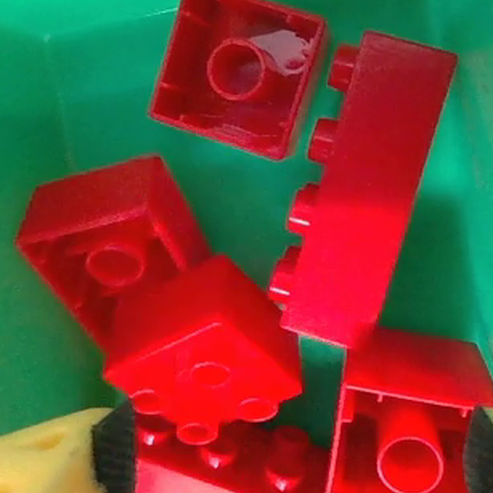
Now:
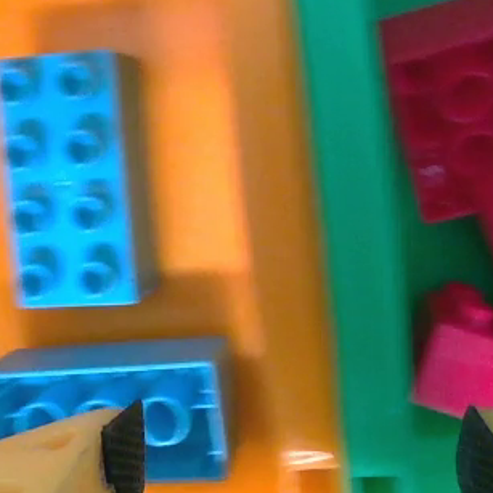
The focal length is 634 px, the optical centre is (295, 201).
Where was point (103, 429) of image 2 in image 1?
on the gripper
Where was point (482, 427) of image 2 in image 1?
on the gripper
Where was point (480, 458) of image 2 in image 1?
on the gripper
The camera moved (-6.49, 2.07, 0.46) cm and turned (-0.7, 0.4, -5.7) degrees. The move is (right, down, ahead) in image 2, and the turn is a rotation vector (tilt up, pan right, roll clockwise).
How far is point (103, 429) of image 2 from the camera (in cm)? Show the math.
Match in image 1: it moves with the camera, so can't triangulate
Depth: about 8.1 cm
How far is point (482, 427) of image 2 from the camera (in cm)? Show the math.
Match in image 1: it moves with the camera, so can't triangulate
Depth: about 8.3 cm
